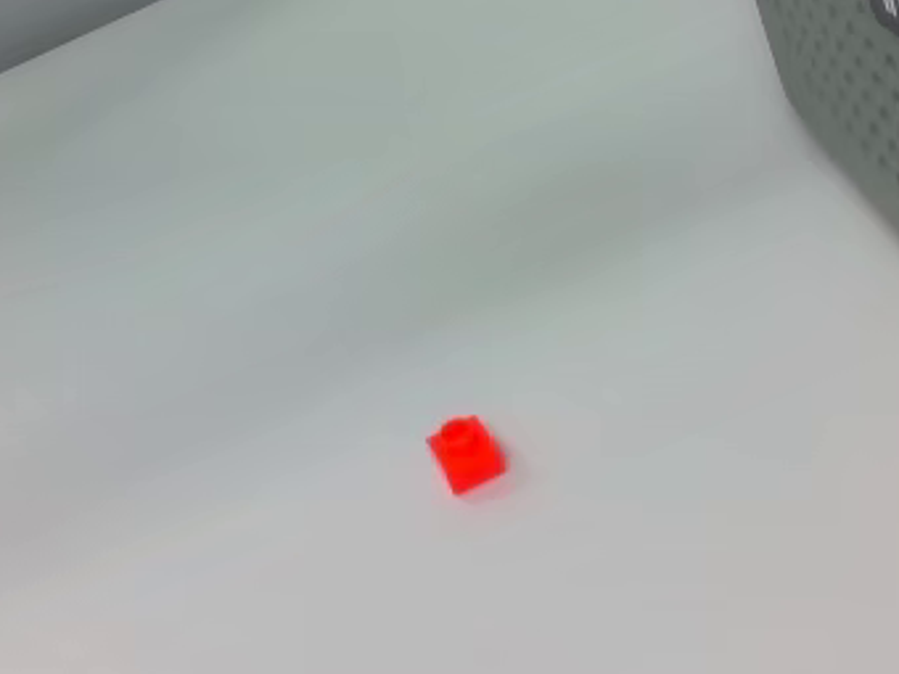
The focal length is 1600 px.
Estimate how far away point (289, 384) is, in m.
0.510
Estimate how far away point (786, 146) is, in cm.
51.4
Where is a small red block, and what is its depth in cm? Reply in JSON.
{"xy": [471, 461], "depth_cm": 43.5}
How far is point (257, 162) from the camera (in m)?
0.637
